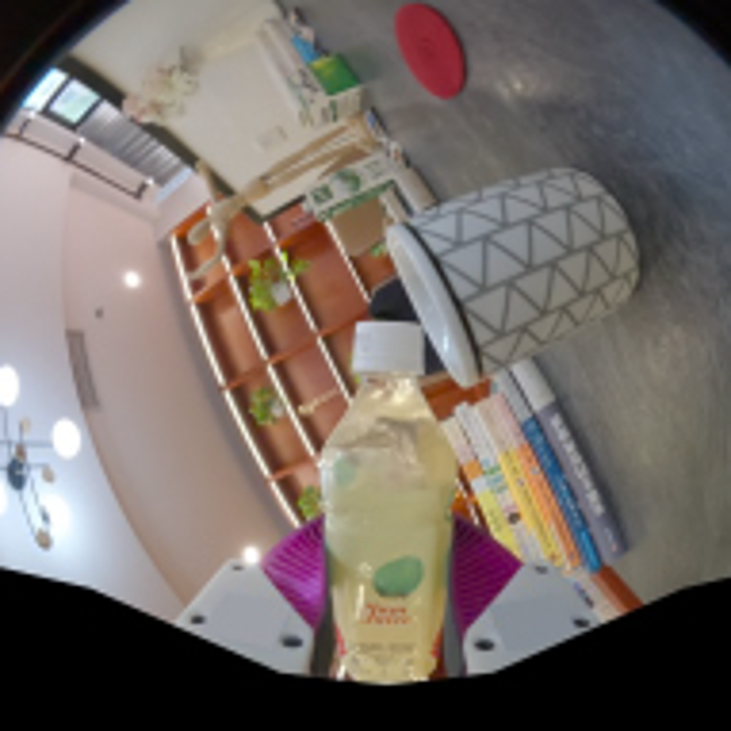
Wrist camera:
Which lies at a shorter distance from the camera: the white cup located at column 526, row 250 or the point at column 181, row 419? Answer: The white cup located at column 526, row 250 is closer.
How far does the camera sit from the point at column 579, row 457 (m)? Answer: The point at column 579, row 457 sits about 0.241 metres away.
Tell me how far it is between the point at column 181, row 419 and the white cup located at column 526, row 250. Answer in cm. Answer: They're about 244.8 centimetres apart.
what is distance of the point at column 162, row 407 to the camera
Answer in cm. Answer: Maybe 196.7 centimetres.
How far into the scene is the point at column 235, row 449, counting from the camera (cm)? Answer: 247.6 centimetres or so.
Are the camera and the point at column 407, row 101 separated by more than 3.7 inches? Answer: Yes
